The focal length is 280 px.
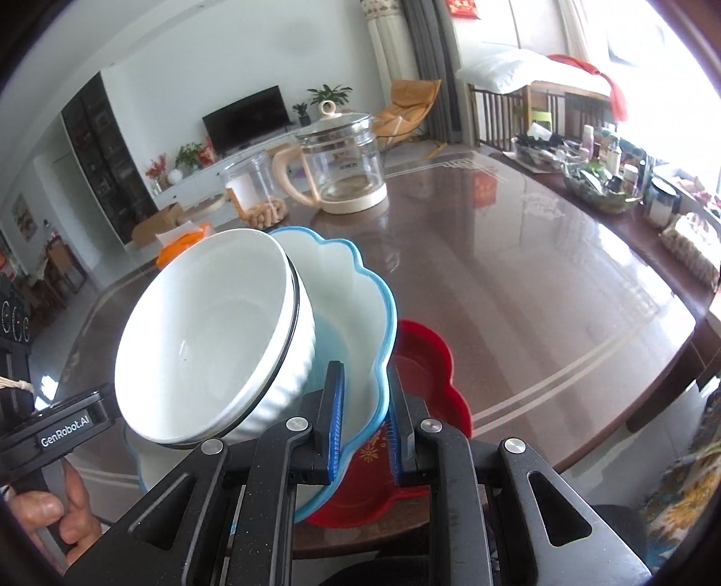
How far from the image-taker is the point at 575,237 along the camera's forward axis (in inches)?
13.34

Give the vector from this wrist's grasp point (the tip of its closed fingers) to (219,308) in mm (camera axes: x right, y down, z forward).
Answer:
(-79, -31, 16)

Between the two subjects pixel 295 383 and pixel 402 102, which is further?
pixel 402 102

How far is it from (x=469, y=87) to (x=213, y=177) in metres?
2.619

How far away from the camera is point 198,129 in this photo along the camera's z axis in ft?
7.246

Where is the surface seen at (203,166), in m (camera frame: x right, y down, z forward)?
(-1.652, -1.421, 2.415)

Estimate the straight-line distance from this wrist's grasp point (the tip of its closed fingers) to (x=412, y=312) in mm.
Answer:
200

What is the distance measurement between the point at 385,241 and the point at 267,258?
327mm

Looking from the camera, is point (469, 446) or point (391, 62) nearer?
point (469, 446)

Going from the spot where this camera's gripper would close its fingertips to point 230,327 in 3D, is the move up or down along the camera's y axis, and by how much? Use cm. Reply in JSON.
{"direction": "up", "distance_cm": 2.1}

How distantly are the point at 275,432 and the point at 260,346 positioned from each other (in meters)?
0.057

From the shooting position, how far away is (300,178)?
21.95 inches

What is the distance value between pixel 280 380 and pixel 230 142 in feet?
10.234

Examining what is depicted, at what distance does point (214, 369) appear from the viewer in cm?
12.9

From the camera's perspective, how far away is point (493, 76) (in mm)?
1118

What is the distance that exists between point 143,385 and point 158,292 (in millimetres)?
56

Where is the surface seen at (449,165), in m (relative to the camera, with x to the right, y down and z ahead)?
(0.235, -0.334, 0.617)

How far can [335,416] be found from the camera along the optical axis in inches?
3.33

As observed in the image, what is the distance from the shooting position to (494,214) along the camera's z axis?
16.81 inches

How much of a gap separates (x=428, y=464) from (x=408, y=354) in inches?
7.08

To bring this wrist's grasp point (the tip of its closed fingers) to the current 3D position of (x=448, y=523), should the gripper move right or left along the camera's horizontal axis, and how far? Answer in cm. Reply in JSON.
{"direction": "right", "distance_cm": 1.8}

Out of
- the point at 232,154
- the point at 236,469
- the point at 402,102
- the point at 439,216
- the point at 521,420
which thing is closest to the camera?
the point at 236,469

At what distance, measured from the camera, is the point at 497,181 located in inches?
20.20

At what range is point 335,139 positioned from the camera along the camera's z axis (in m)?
0.435

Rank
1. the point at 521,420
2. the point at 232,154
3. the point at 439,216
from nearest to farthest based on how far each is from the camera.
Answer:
the point at 521,420
the point at 439,216
the point at 232,154

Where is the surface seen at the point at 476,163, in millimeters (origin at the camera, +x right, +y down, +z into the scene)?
(303, -343, 602)
